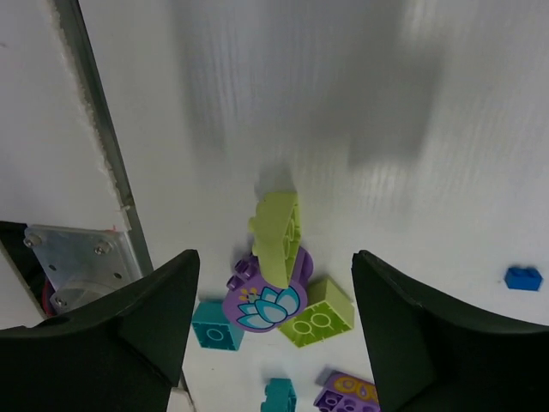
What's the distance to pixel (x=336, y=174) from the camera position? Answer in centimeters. Around 19 cm
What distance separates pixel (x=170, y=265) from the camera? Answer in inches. Around 5 in
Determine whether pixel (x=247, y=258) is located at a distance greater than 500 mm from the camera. No
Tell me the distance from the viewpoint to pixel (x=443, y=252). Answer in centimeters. Around 20 cm
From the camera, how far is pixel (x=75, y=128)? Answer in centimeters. Around 20 cm
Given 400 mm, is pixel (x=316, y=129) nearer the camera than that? Yes
